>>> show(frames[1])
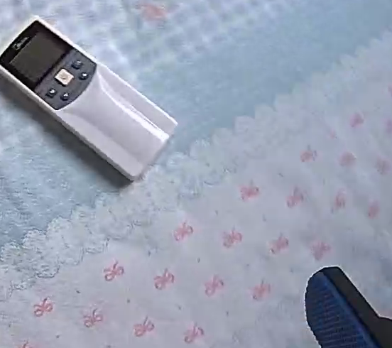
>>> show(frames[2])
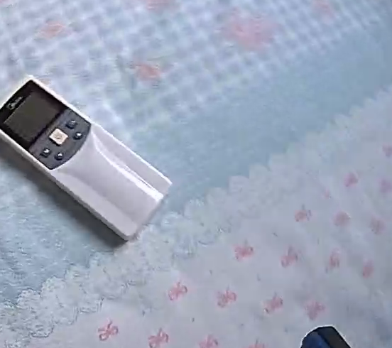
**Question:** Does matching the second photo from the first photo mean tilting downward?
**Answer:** No.

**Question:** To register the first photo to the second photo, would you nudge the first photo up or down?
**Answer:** Down.

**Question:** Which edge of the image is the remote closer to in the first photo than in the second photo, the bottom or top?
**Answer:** Top.

